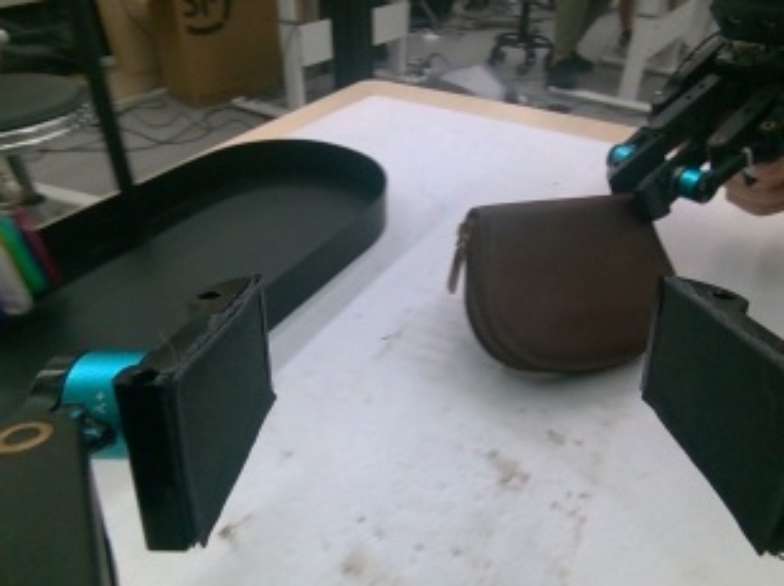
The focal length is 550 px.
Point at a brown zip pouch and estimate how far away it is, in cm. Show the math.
Location: (564, 260)
Edge pixels: (555, 202), (567, 371)
Apparent size = sqrt((567 - 555)^2 + (371 - 202)^2) = 169 px
Physical size: about 8.4 cm
Depth = focal length * physical size / apparent size = 550 * 8.4 / 169 = 27.3 cm
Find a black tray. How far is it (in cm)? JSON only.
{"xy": [267, 209], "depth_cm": 41.7}
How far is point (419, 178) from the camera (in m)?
0.466
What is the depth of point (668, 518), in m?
0.221
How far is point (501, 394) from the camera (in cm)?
27.3
